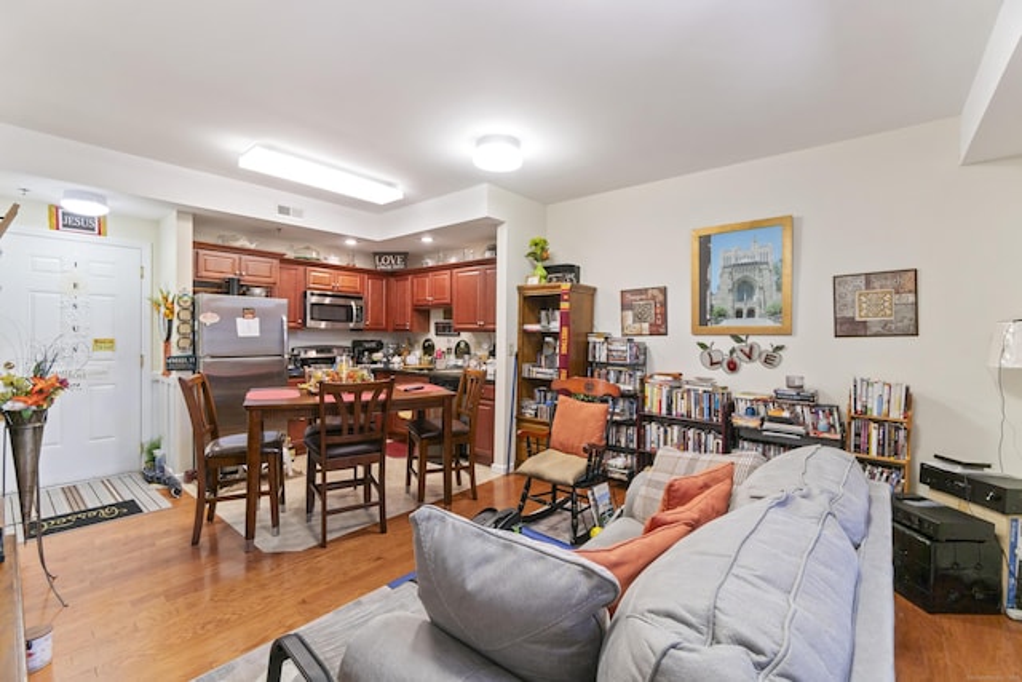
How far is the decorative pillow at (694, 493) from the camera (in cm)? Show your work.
Opposite edges: (644, 533), (733, 463)
Physical span ≈ 38.4 cm
Span in pixels = sqrt((733 - 644)^2 + (533 - 463)^2) = 113 px
Focal length ≈ 460 px
Distance from the camera = focal length * physical span / span in pixels = 460 * 38.4 / 113 = 156.3 cm
